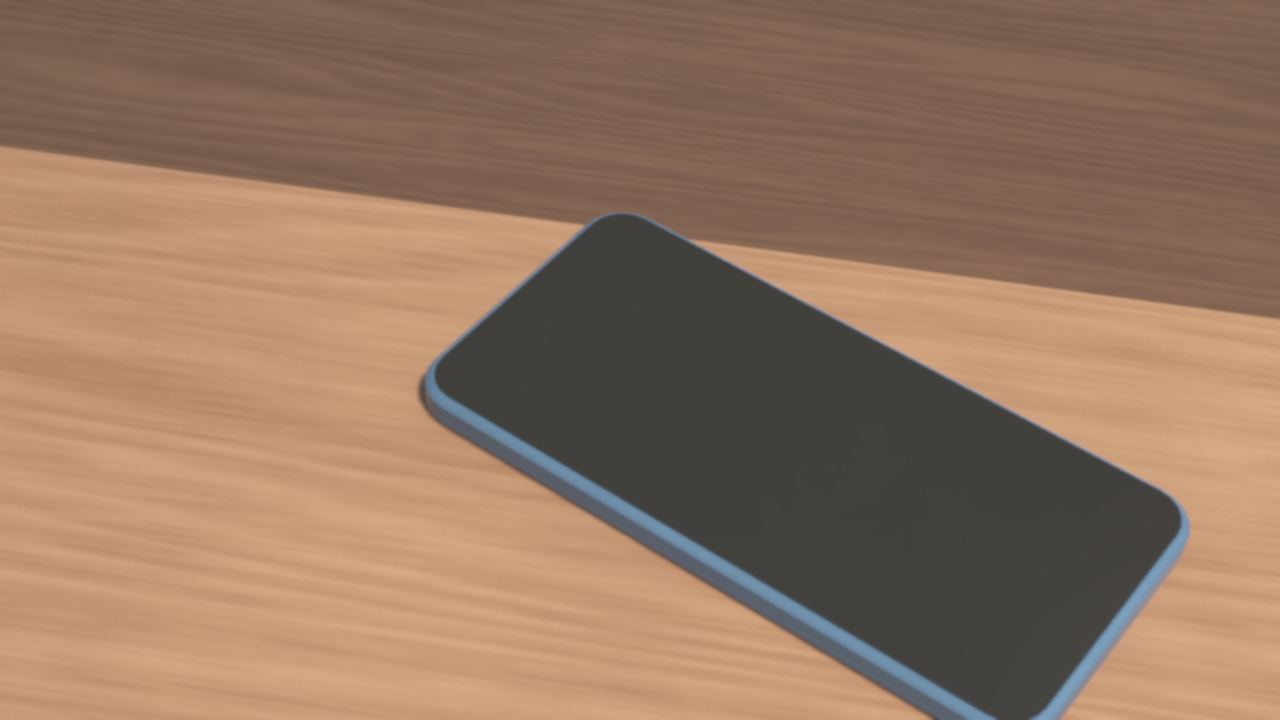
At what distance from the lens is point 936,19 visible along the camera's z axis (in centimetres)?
175.0

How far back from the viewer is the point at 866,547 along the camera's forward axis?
0.460 m

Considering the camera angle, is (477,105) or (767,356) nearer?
(767,356)

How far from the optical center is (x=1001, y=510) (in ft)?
1.533

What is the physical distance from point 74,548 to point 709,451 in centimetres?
13.0

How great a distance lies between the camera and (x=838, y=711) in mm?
443

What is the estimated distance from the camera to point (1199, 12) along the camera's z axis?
1764mm

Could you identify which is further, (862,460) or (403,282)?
(403,282)

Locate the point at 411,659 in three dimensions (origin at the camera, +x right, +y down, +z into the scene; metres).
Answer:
(-0.044, 0.058, 0.448)

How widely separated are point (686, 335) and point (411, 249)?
0.233 feet

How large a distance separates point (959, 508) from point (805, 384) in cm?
4.5

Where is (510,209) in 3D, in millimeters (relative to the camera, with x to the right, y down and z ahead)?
(-89, -104, 1594)

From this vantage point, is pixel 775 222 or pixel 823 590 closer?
pixel 823 590

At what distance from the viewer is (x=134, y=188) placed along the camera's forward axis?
0.539 meters

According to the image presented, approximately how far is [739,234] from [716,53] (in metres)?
0.195

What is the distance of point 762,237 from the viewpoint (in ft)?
5.188

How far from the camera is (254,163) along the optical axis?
162.0 cm
